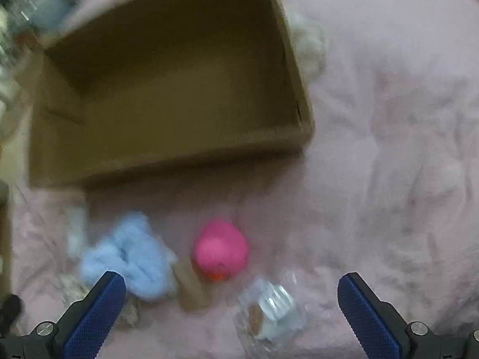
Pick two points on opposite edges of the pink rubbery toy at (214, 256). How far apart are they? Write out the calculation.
Physical size ≈ 4.4 cm
Endpoints: (200, 271), (239, 232)
Size in pixels = √((239 − 200)² + (271 − 232)²) = 55 px
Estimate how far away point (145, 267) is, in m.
0.19
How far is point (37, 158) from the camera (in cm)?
22.4
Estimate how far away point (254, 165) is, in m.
0.24
